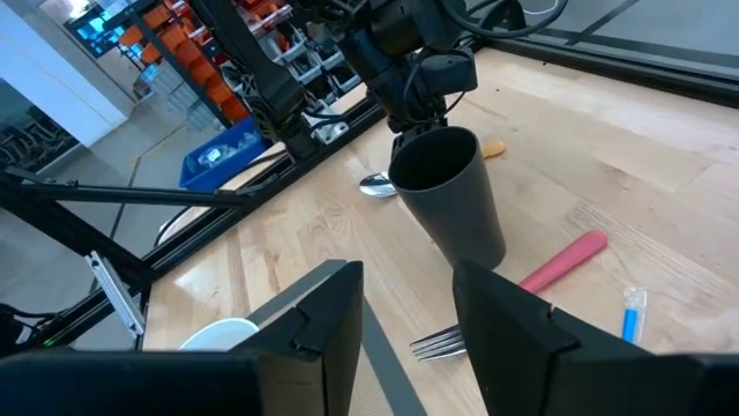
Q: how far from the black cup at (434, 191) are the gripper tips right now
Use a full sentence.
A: The gap from the gripper tips to the black cup at (434, 191) is around 180 mm.
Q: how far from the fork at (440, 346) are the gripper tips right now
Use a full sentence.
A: The gap from the gripper tips to the fork at (440, 346) is around 245 mm.
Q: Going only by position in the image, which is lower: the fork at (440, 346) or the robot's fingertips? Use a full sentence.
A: In the image, the fork at (440, 346) appears lower than the robot's fingertips.
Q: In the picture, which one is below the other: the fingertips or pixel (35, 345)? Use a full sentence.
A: In the picture, pixel (35, 345) is below the fingertips.
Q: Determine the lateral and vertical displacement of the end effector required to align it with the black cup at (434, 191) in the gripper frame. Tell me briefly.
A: Move 37 mm right and 30 mm down.
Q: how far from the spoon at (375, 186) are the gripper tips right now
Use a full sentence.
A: The gap from the gripper tips to the spoon at (375, 186) is around 404 mm.
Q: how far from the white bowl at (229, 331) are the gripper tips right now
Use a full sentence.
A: The gap from the gripper tips to the white bowl at (229, 331) is around 324 mm.
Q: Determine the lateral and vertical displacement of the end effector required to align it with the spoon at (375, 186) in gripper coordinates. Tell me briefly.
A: Move 4 mm left and 93 mm down.
